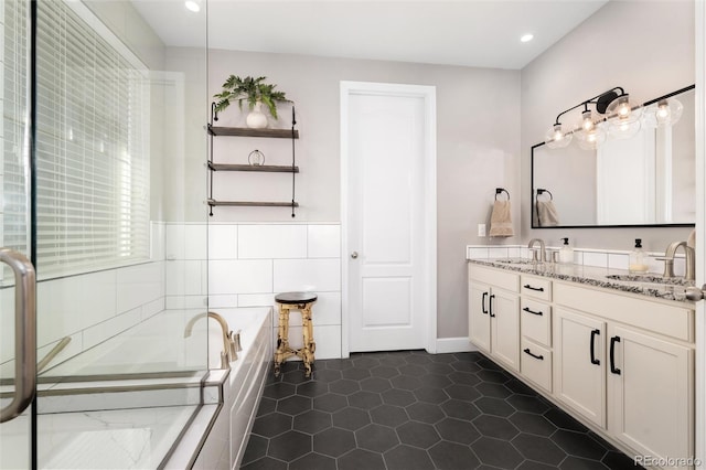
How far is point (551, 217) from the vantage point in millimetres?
2506

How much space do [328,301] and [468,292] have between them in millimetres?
1294

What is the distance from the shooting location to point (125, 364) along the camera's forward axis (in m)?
0.87

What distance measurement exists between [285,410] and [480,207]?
2.30m

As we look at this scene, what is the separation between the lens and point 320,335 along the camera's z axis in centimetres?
261

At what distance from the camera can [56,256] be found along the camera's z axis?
2.16 feet

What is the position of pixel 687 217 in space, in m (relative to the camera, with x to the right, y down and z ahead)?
(1.76, -0.09, 1.58)

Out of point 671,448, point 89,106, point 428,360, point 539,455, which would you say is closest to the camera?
point 89,106

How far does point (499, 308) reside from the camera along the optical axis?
2293 millimetres

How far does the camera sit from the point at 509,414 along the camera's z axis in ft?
5.87

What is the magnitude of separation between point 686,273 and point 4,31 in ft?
8.79

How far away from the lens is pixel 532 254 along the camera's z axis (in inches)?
107

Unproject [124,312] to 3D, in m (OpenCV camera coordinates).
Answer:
(-0.67, 0.23, 0.87)

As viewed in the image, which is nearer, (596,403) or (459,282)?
(596,403)

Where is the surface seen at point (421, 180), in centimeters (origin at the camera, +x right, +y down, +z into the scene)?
(65, -51, 283)

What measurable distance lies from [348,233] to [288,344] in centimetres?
107

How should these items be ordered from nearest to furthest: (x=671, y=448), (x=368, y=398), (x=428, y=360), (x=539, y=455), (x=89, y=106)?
(x=89, y=106) → (x=671, y=448) → (x=539, y=455) → (x=368, y=398) → (x=428, y=360)

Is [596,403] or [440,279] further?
[440,279]

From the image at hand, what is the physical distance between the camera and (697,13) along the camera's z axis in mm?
1107

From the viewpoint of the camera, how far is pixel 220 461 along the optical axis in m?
1.13

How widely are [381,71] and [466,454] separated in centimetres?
284

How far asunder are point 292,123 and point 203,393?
6.84 ft

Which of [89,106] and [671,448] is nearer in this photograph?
[89,106]
